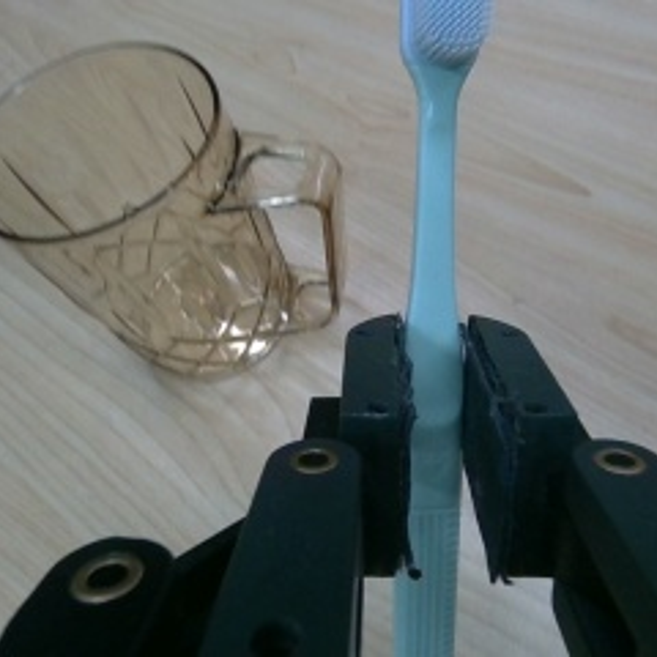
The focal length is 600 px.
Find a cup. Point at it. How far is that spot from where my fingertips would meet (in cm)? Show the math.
Where the fingertips would meet: pixel (429, 363), depth ≈ 11.2 cm
Cup: pixel (116, 176), depth ≈ 21.5 cm
Forward = object depth - fingertip depth = 21.5 - 11.2 = 10.3 cm
Right of the fingertips ≈ -10.5 cm
Down from the fingertips ≈ -6.2 cm
Total distance = √(forward² + right² + down²) = √(10.3² + (-10.5)² + (-6.2)²) = 16.0 cm
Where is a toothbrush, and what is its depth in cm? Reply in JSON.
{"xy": [436, 384], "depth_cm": 9.5}
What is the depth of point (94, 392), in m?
0.245
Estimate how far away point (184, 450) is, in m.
0.228
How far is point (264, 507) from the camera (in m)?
0.062
